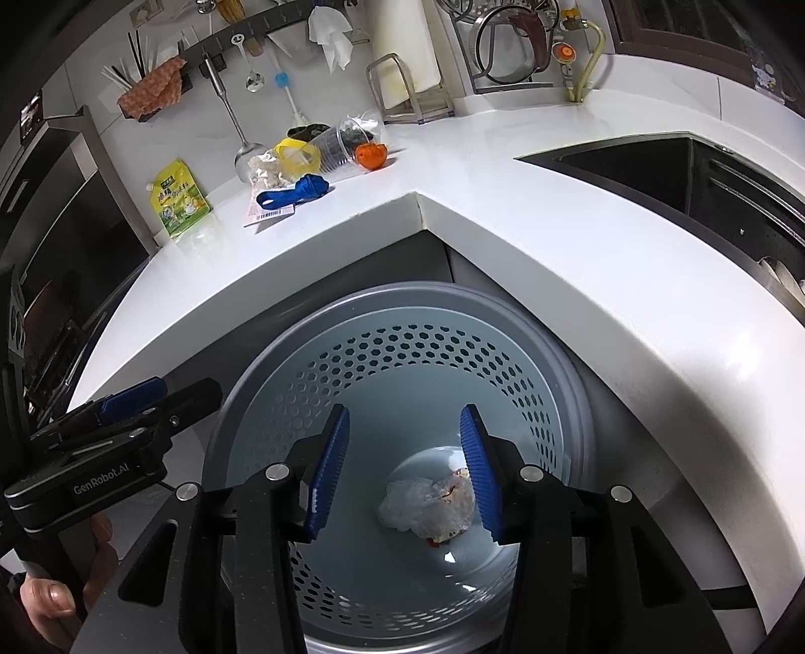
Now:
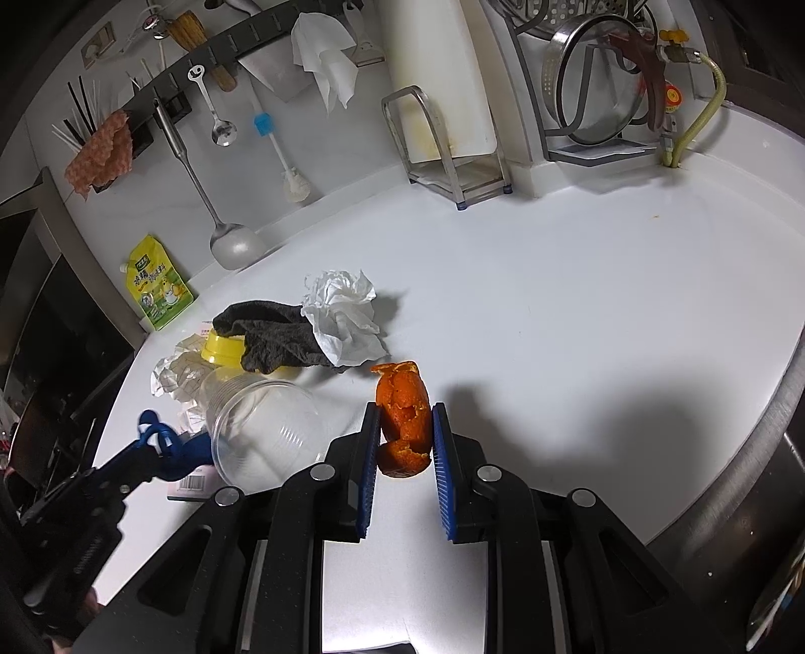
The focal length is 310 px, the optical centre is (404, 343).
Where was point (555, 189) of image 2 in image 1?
[482, 110]
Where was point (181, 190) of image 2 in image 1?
[211, 124]
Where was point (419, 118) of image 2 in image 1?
[394, 75]
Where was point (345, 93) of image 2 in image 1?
[344, 60]
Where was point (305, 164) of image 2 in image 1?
[309, 109]
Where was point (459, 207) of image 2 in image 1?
[419, 122]
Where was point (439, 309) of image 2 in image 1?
[410, 144]
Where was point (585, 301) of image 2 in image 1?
[488, 130]
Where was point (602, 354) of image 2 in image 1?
[494, 137]
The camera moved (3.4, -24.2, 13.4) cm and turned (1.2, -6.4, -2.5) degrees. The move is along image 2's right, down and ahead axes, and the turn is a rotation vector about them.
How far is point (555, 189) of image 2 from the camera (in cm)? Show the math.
In image 1: (482, 110)
Lens distortion: too large to triangulate
Depth ≈ 31.6 cm
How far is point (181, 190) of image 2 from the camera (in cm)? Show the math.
In image 1: (211, 124)
Lens distortion: too large to triangulate
Depth ≈ 40.7 cm
